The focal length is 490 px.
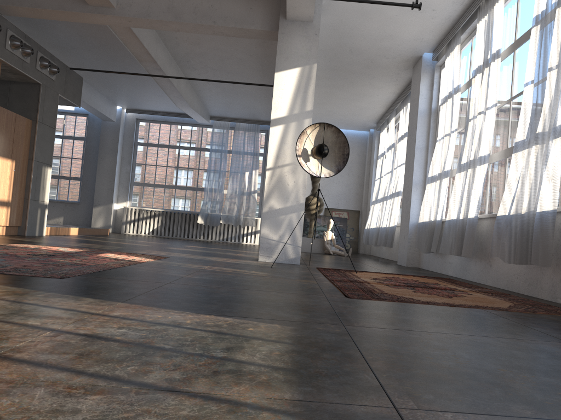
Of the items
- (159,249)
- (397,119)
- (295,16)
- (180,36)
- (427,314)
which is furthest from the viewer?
(397,119)

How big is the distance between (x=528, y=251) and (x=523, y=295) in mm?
554

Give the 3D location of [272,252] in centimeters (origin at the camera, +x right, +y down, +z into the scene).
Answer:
(-40, 46, 683)

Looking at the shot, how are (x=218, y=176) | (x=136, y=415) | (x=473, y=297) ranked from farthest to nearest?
(x=218, y=176), (x=473, y=297), (x=136, y=415)

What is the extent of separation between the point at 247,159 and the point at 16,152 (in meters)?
8.02

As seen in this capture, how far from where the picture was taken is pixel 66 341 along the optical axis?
1585 mm

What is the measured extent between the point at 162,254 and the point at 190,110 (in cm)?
744

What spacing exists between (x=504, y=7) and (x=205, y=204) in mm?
10731

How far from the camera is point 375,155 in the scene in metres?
14.9

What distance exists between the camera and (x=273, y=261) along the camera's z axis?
6824 millimetres

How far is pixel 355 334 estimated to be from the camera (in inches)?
82.8

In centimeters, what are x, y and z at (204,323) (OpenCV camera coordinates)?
(-41, 44, 207)

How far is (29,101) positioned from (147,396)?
29.7 ft

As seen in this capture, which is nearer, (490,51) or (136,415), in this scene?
(136,415)

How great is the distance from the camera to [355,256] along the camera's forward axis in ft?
40.7

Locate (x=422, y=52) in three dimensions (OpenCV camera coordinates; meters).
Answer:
(2.23, -3.11, 8.94)

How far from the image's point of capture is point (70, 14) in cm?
710

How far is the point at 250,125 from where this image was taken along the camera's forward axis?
1559 cm

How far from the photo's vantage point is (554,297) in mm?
4411

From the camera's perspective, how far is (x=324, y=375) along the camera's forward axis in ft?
4.72

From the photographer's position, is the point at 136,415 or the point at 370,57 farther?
the point at 370,57

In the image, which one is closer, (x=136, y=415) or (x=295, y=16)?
(x=136, y=415)

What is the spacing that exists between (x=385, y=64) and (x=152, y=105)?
26.3 ft
